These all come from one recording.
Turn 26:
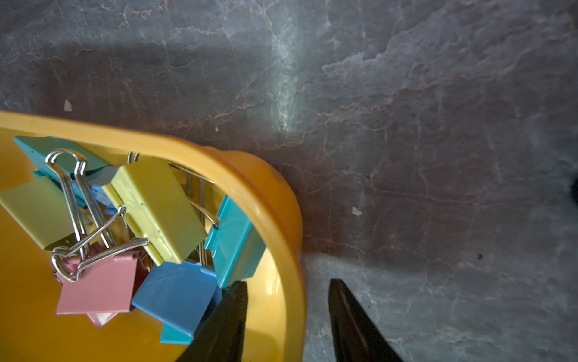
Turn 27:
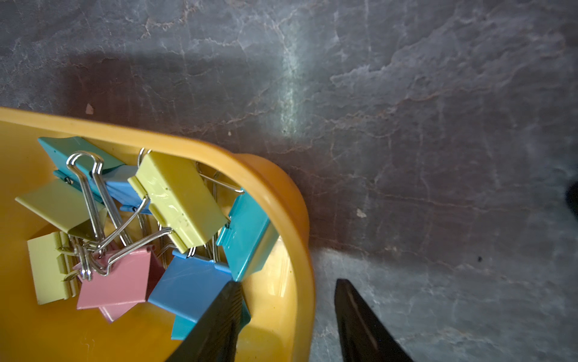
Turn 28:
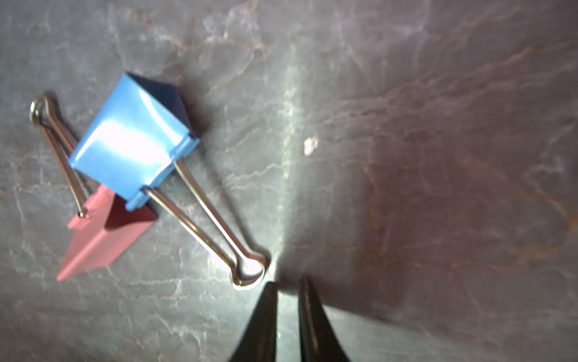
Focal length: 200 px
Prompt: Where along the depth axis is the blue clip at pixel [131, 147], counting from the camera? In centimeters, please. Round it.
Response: Roughly 9 cm from the viewpoint.

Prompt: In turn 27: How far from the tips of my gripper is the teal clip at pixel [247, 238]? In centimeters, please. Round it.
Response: 4 cm from the fingertips.

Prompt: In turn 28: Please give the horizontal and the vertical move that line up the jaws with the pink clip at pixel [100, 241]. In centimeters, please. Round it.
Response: Shift it 9 cm to the left and 2 cm up.

